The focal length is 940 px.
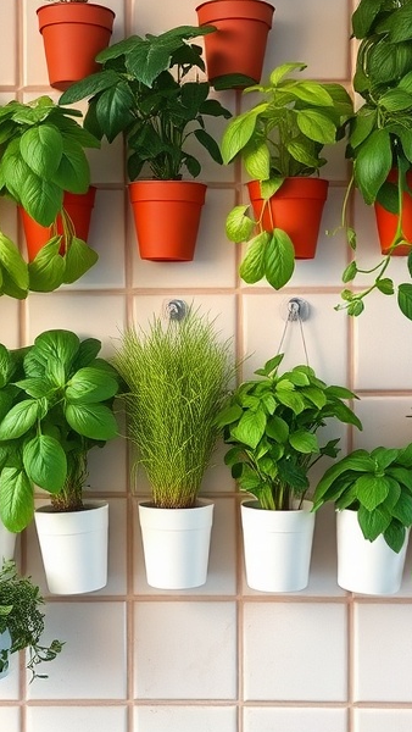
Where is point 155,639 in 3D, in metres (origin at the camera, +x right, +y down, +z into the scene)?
(-0.07, 0.36, 1.22)

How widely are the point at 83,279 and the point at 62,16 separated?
0.32 meters

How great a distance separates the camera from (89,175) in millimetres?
1172

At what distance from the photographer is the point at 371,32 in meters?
1.15

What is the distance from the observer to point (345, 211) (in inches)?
48.0

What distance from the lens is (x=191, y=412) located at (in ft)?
3.70

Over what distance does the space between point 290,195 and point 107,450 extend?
0.40 meters

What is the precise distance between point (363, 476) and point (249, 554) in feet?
0.56

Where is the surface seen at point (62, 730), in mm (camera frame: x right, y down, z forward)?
(-189, 481, 1217)

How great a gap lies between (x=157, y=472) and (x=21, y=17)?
619mm

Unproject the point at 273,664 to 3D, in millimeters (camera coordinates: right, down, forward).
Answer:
(89, 391, 1216)

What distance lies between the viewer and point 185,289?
1233mm

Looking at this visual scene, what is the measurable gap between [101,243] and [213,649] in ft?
1.81

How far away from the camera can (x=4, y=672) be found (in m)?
1.11

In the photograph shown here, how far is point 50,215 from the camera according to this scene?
42.9 inches

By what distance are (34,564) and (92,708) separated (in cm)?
20

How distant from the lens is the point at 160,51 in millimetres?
1073

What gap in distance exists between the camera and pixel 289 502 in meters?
1.17
